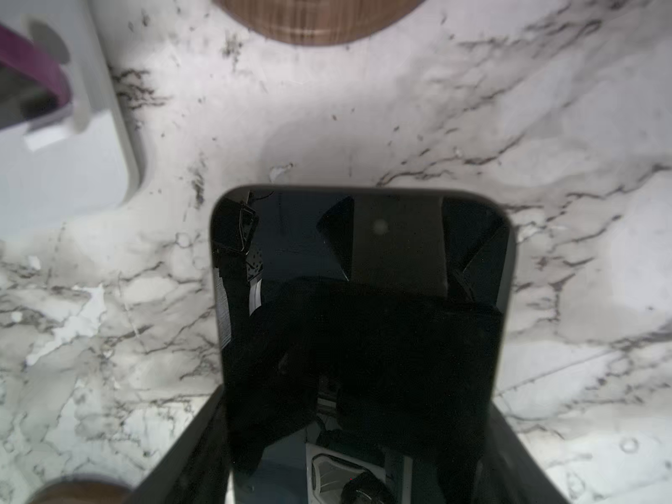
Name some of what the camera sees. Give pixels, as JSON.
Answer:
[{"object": "black phone", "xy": [359, 279]}]

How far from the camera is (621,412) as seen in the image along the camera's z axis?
0.10 metres

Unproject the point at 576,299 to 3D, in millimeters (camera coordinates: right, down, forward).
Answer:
(75, 14, 90)

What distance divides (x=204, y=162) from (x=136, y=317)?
0.198ft

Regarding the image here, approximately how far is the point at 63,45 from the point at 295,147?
6.5cm

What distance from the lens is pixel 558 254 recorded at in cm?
8.7

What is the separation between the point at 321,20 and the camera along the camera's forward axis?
0.240 feet

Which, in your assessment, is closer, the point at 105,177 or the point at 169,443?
the point at 105,177

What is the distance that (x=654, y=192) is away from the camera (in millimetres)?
82

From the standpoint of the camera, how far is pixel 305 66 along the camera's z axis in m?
0.08

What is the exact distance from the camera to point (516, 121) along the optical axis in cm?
8.1

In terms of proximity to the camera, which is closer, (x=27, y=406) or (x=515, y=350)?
(x=515, y=350)

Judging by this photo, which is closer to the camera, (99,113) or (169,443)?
(99,113)

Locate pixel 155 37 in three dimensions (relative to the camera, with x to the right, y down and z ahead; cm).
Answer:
(-5.5, -6.1, 8.2)

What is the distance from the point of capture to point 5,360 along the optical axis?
11.2 centimetres

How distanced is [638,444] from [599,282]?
2.22 inches

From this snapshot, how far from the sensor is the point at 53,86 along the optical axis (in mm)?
62

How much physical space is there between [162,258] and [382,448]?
89 millimetres
